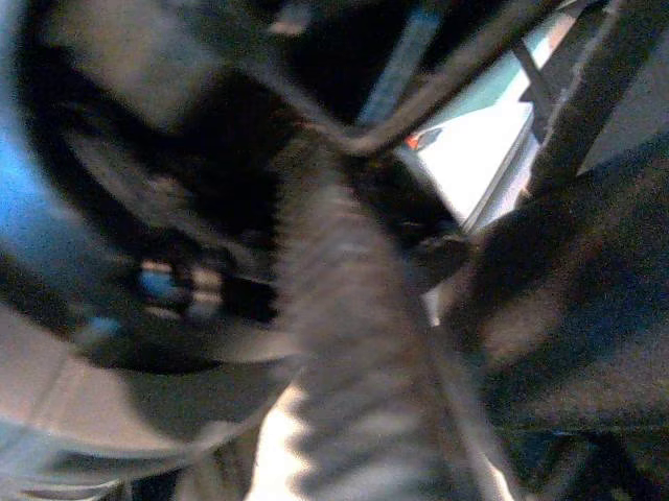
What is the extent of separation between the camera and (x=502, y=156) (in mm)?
896
